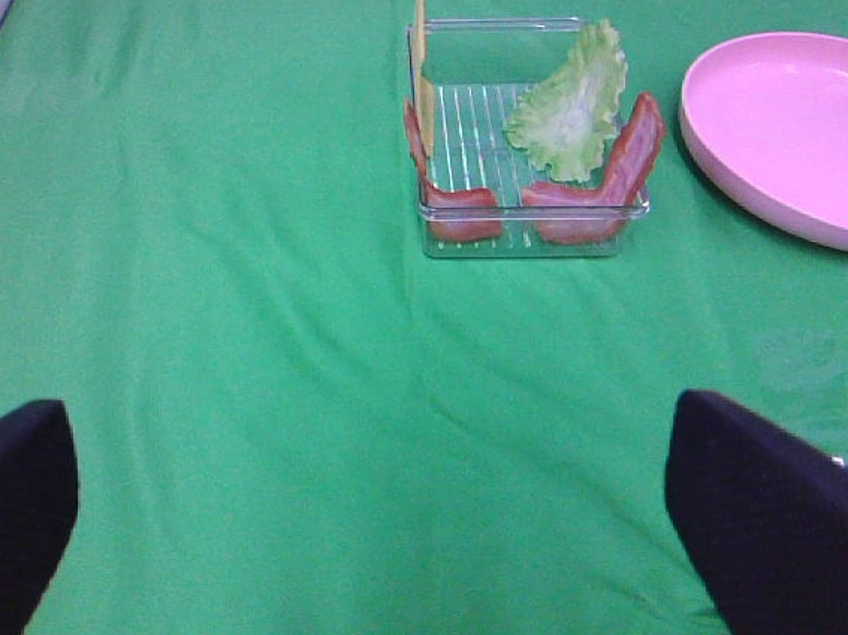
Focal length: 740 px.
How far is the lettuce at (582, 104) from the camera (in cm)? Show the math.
True size ≈ 9.0 cm
Opposite edges: (531, 163), (624, 58)
Size in pixels = sqrt((624 - 531)^2 + (163 - 58)^2) = 140 px
Depth = focal length * true size / size in pixels = 740 * 9.0 / 140 = 47.6 cm
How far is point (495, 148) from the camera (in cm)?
52.5
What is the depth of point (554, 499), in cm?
36.5
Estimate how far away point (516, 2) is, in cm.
64.4
